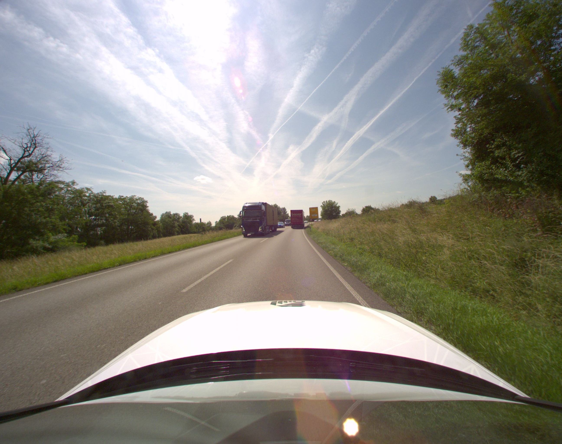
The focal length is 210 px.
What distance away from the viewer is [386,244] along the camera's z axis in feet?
26.0

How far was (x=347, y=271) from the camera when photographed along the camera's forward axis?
6262 mm

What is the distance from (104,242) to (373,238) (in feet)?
243

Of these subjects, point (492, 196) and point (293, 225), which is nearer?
point (492, 196)

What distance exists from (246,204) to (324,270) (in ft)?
64.3

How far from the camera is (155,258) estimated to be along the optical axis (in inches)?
394

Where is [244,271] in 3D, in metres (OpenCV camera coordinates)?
(-1.25, 1.56, 6.56)

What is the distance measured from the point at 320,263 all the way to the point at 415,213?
6673 mm

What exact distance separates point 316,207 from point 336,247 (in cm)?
5111

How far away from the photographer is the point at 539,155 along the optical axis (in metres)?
6.21

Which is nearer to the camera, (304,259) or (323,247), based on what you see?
(304,259)

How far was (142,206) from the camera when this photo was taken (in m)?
70.0

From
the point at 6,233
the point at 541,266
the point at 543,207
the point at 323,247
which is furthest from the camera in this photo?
the point at 6,233

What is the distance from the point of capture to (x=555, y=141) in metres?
5.80

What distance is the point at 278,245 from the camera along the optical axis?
13973mm

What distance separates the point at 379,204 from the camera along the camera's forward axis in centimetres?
1547

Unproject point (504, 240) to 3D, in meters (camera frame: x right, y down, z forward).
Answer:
(5.15, 0.46, 4.94)

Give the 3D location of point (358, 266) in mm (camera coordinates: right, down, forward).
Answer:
(2249, 1405, 6475)

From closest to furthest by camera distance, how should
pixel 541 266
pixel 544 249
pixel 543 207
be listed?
pixel 541 266 → pixel 544 249 → pixel 543 207

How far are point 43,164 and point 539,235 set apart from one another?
43.4 meters

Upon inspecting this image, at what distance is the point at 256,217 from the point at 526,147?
20.5m

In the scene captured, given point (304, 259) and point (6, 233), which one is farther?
point (6, 233)

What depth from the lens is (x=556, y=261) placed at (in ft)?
12.5
